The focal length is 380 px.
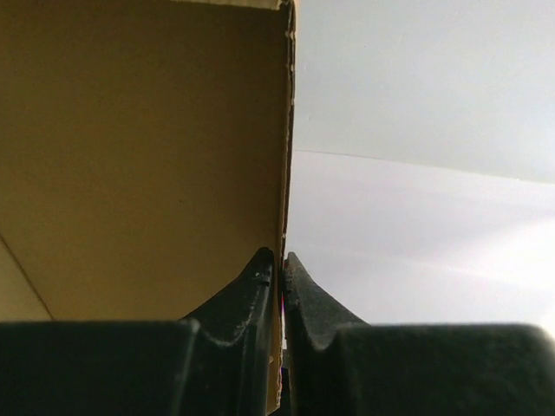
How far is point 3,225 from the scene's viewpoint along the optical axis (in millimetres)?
163

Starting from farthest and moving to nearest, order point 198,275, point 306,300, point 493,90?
1. point 493,90
2. point 198,275
3. point 306,300

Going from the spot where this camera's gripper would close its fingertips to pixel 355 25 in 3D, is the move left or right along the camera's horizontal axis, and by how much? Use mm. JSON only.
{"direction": "right", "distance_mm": 107}

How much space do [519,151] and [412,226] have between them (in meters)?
0.272

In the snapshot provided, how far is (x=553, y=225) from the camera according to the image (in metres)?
0.861

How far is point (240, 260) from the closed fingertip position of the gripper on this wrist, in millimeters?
24

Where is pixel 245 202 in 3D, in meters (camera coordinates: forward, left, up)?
(0.150, 0.013, 0.002)

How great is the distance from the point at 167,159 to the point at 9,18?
0.209 feet

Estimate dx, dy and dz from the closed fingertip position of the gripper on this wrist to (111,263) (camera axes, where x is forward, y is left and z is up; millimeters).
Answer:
(24, 76, -6)

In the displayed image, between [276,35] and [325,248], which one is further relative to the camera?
[325,248]

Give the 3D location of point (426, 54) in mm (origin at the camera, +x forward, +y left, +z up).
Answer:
(541, -216, 223)

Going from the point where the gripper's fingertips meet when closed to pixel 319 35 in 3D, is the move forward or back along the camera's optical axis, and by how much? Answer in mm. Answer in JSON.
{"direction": "forward", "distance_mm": 385}

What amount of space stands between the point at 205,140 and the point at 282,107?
31mm

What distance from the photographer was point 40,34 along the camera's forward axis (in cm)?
11.8

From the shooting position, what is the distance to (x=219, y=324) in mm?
76

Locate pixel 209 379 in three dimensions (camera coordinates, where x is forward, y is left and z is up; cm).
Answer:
(4.5, 0.8, -2.0)

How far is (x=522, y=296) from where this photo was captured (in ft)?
2.719

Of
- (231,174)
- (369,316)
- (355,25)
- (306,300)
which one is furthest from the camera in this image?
(369,316)

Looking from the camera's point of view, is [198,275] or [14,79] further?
[198,275]

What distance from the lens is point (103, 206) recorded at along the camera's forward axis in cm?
15.4

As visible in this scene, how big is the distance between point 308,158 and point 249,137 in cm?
80.9

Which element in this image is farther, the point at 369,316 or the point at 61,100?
the point at 369,316

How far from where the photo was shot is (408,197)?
89.8cm

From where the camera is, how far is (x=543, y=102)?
61.2 centimetres

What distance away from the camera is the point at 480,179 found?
2.949ft

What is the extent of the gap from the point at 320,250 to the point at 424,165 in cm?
33.2

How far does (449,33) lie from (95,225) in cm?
51.6
